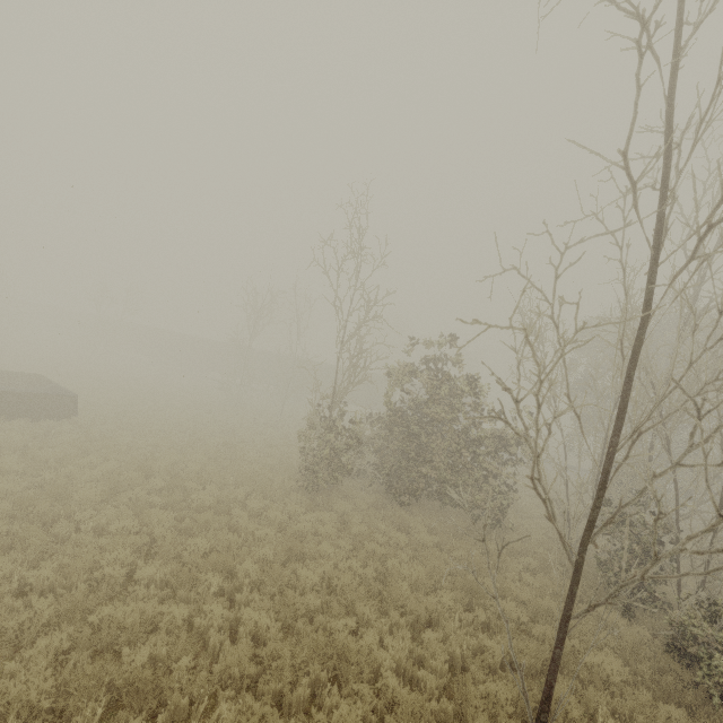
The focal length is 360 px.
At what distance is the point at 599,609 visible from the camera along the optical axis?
9.32 metres

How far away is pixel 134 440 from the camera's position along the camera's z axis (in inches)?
621

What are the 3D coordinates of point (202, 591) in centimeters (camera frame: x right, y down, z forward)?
(-319, 463, 727)

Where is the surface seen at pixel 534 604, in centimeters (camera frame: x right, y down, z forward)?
(435, 610, 906)

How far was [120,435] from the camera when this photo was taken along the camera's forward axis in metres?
15.6

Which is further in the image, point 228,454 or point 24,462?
point 228,454

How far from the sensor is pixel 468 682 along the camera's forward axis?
19.0ft

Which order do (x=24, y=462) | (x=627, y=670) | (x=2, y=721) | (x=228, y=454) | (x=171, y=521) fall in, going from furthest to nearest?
(x=228, y=454) > (x=24, y=462) > (x=171, y=521) > (x=627, y=670) > (x=2, y=721)

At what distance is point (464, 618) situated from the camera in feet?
26.7

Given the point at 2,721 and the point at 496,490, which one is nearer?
the point at 2,721

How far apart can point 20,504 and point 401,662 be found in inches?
360

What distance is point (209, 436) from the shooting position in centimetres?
1894

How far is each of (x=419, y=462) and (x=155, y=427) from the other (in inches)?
529

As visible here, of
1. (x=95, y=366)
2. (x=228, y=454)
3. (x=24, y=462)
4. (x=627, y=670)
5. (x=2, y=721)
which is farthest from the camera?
(x=95, y=366)

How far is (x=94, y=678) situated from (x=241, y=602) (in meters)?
2.84

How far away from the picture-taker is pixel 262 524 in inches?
404

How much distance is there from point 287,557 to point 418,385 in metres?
29.4

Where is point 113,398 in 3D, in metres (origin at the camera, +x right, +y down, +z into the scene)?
(-16.09, 2.38, 23.45)

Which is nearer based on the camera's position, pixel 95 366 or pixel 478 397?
pixel 478 397
